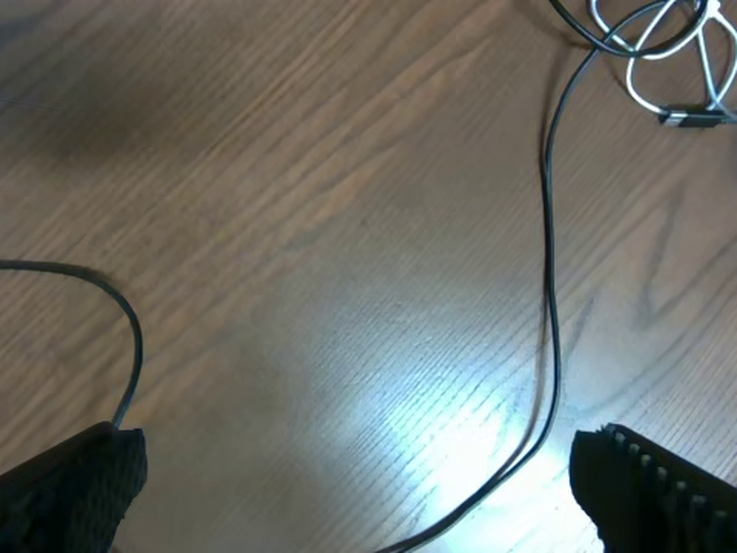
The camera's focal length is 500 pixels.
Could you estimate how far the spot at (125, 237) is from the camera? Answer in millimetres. approx. 319 mm
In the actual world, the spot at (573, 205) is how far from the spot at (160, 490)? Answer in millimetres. approx. 350 mm
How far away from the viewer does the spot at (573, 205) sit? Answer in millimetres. approx. 369 mm
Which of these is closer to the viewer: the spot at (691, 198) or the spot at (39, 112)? the spot at (39, 112)
